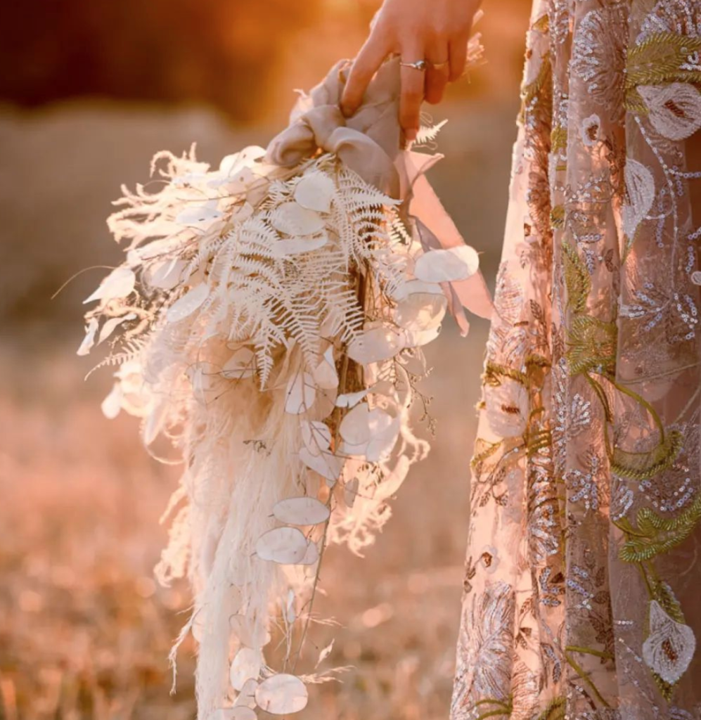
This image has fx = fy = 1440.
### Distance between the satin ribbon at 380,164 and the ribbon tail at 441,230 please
0.080 m.

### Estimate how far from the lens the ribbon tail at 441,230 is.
1.164 m.

